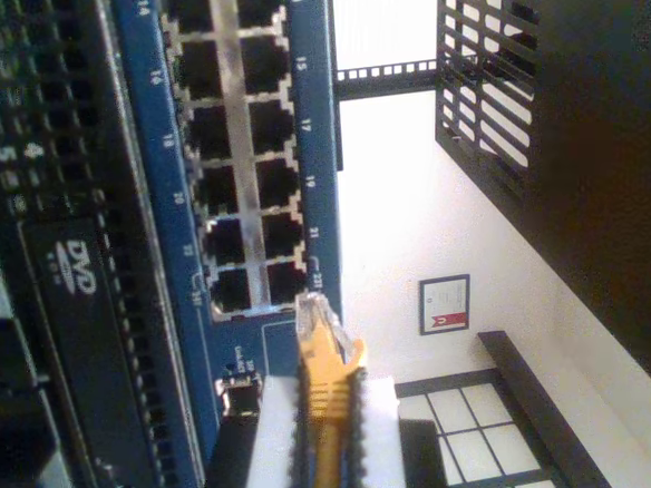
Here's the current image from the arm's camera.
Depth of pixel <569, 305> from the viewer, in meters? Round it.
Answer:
Somewhere near 4.56 meters.
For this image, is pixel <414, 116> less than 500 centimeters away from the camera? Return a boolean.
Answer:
true
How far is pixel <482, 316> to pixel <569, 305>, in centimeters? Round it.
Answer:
Estimated: 58 centimeters.
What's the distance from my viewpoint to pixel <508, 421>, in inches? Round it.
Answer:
Somewhere near 159 inches.
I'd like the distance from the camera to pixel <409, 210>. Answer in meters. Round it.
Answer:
It's about 4.05 meters away.
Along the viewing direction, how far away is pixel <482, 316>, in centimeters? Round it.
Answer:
About 465 centimeters from the camera.
